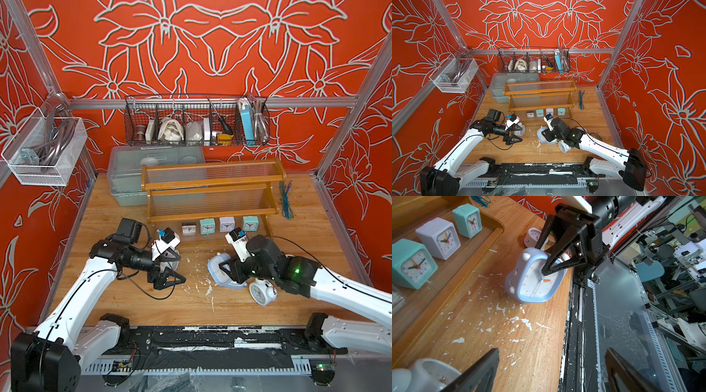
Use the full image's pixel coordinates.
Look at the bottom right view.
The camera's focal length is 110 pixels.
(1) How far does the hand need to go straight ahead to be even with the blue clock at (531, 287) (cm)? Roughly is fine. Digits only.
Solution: 15
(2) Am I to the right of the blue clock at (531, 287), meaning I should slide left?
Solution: yes
